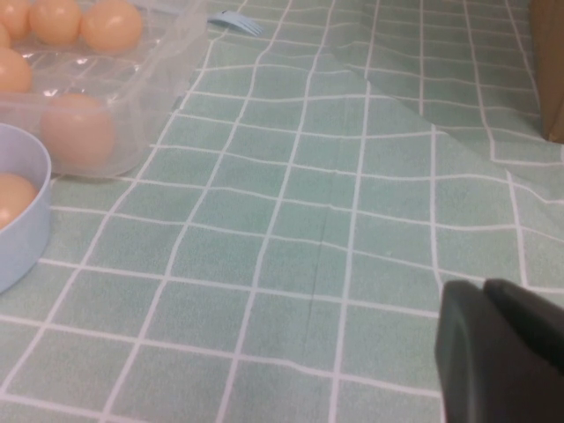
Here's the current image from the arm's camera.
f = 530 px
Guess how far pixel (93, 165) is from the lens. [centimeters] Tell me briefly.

Approximately 32.2 centimetres.

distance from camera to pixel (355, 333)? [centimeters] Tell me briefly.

About 25.6 centimetres.

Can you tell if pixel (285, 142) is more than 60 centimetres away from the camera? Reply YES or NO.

NO

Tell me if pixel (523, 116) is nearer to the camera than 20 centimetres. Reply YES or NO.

NO

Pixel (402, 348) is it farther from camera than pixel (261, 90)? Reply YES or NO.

NO

